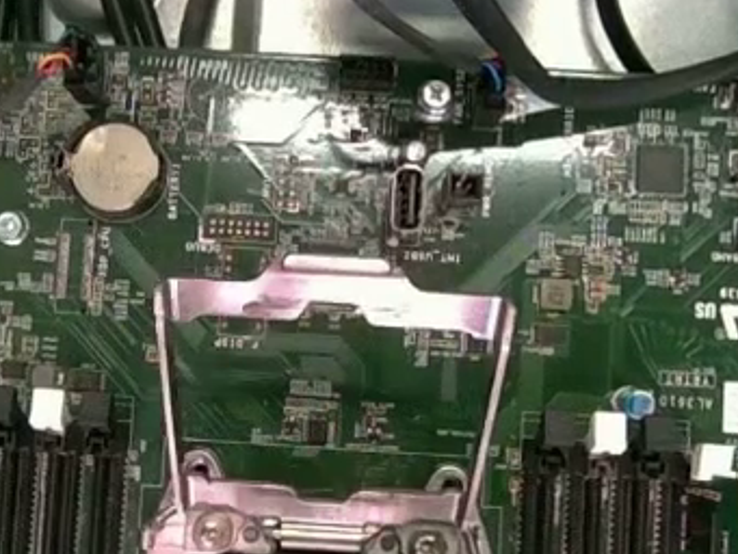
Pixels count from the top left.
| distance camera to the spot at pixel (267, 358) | 19.0 cm |
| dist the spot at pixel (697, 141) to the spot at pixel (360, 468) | 10.7 cm |
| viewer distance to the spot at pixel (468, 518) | 18.5 cm |
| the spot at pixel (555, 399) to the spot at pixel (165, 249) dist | 9.3 cm |
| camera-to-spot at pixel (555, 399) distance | 19.2 cm |
